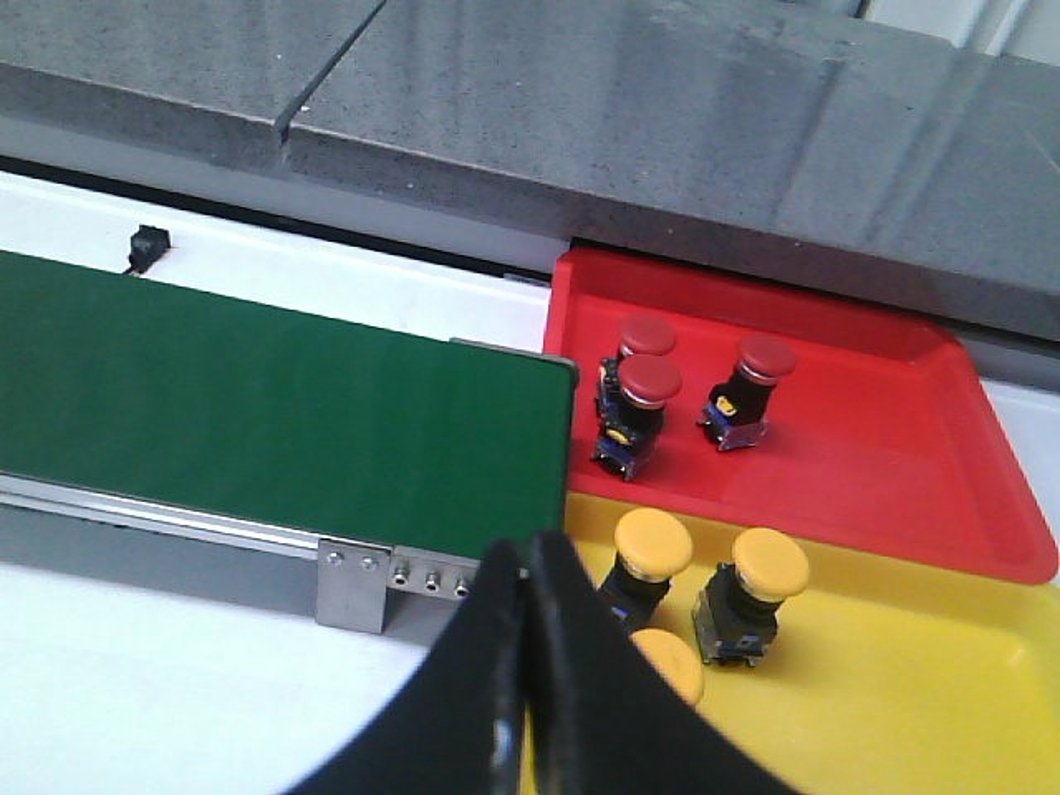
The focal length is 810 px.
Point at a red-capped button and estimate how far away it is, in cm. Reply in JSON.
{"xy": [641, 332], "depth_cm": 50.9}
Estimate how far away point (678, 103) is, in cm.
74.9
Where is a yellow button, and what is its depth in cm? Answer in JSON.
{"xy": [770, 562], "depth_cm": 39.2}
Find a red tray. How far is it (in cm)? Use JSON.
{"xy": [885, 456], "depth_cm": 57.7}
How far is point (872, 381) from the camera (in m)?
0.638
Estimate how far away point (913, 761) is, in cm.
40.9
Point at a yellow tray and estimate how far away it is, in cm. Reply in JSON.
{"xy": [906, 678], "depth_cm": 44.5}
